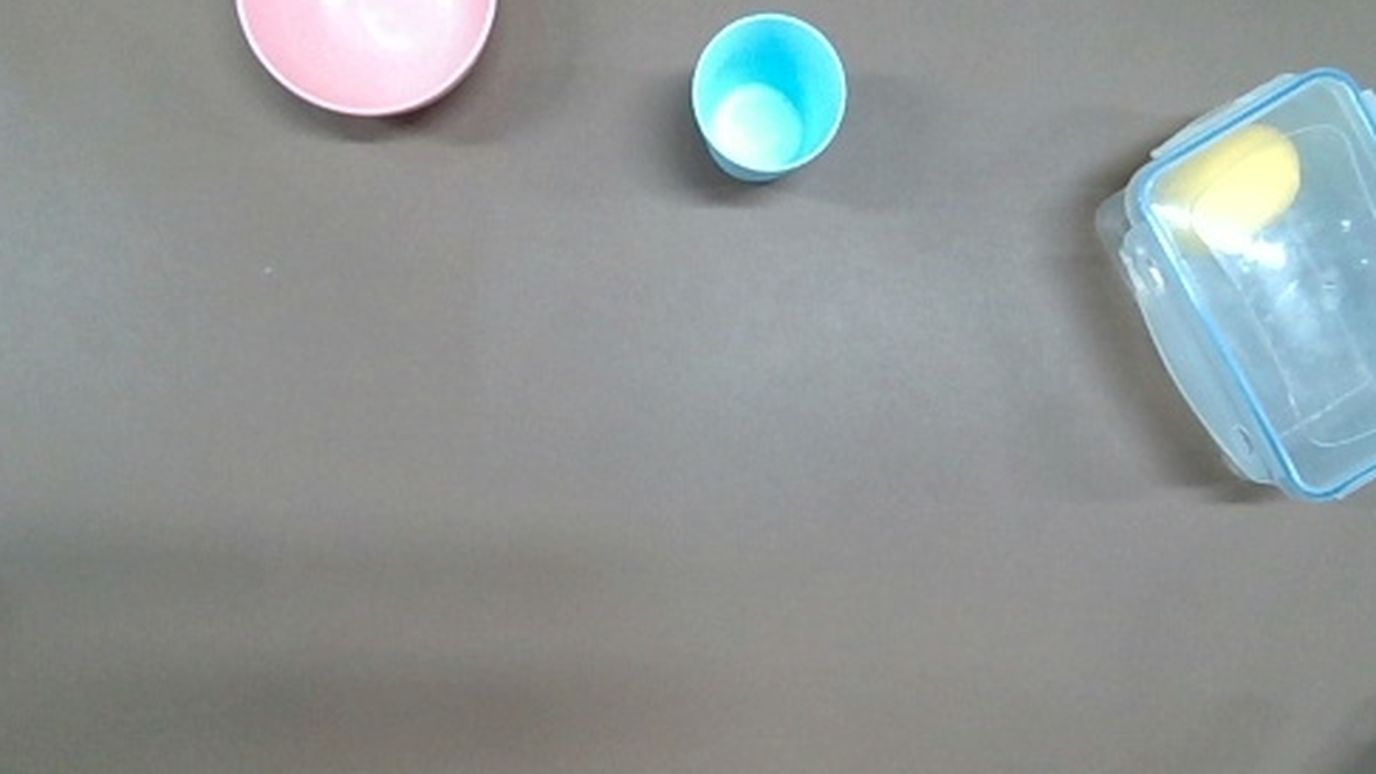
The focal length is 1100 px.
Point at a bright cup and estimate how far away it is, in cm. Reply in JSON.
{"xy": [767, 91], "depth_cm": 61.2}
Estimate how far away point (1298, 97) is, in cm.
58.0
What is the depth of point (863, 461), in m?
0.638
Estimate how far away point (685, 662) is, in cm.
64.4
